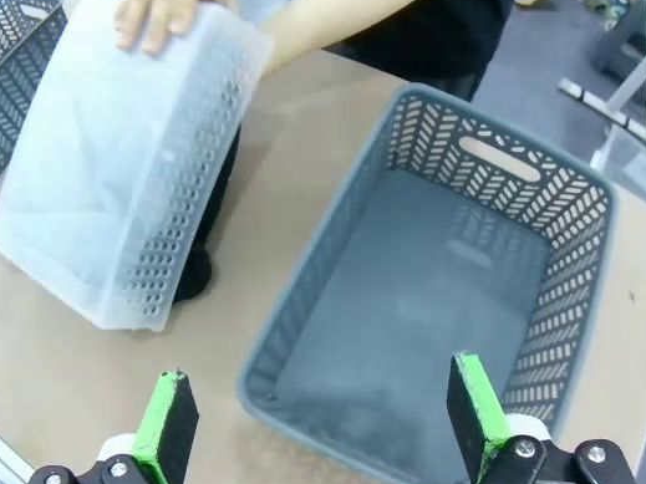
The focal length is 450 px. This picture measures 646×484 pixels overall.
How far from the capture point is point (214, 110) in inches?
13.67

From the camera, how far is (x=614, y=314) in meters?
0.429

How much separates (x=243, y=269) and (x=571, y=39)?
2.166 meters

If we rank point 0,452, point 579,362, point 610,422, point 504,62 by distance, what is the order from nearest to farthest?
point 579,362 → point 610,422 → point 0,452 → point 504,62

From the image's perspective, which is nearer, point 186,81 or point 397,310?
point 186,81

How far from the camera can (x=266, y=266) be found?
44.5 centimetres

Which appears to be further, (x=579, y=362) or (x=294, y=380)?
(x=294, y=380)

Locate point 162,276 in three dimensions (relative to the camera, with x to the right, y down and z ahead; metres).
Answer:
(-0.137, 0.028, 0.370)

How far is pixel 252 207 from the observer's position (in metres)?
0.471

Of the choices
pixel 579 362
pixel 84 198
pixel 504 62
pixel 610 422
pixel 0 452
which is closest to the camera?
pixel 579 362

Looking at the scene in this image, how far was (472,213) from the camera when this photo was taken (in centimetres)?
46.4

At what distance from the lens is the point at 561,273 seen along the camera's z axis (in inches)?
15.40

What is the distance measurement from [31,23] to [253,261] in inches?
20.53

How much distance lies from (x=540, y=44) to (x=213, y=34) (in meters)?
1.997

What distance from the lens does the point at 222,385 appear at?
401 millimetres

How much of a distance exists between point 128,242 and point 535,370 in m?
0.351

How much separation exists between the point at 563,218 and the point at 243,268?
32.7cm

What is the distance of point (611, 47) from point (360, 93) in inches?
74.13

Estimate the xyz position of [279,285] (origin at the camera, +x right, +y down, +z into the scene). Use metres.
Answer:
(-0.042, 0.042, 0.439)

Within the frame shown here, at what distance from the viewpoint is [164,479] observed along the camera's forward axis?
0.093 m

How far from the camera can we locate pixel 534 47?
70.26 inches

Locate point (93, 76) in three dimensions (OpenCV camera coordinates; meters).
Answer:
(-0.199, -0.147, 0.344)

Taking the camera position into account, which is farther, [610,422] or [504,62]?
[504,62]
